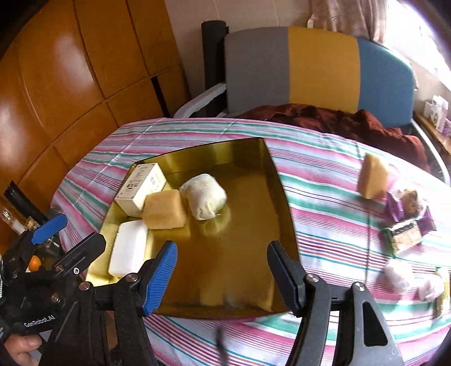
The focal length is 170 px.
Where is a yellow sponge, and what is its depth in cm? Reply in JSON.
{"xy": [164, 210], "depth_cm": 25.2}
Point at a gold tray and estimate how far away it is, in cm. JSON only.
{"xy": [278, 180], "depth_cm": 22.6}
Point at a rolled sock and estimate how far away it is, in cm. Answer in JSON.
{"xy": [203, 196], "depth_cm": 24.7}
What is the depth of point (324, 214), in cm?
23.3
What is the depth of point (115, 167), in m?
0.45
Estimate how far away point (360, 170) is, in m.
0.22
